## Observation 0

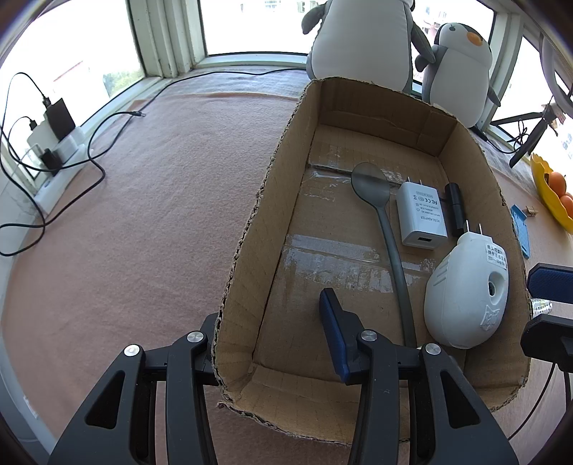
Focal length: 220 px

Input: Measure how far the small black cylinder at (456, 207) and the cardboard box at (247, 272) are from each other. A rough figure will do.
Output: 18 cm
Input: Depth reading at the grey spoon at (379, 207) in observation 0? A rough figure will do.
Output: 16 cm
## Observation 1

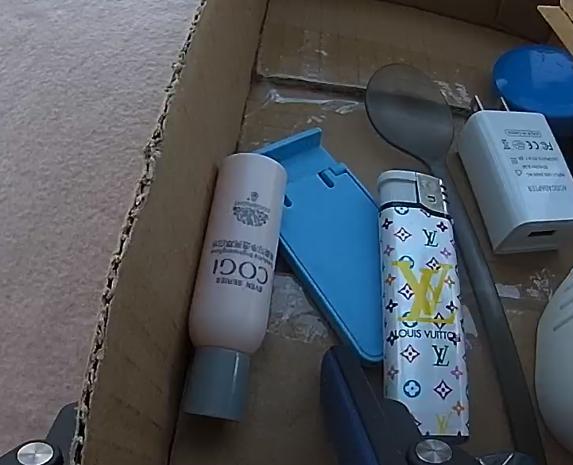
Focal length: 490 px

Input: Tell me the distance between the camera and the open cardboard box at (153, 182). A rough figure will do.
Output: 9 cm
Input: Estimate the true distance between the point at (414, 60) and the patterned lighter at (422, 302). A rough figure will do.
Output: 12 cm
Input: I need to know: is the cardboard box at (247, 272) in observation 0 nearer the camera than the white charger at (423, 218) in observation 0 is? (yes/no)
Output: Yes
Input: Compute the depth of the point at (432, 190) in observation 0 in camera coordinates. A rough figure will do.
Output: 15 cm
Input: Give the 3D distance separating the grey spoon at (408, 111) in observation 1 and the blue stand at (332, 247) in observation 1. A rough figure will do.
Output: 7 cm
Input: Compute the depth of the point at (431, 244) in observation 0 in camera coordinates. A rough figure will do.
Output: 14 cm
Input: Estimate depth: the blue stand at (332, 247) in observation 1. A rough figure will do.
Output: 14 cm
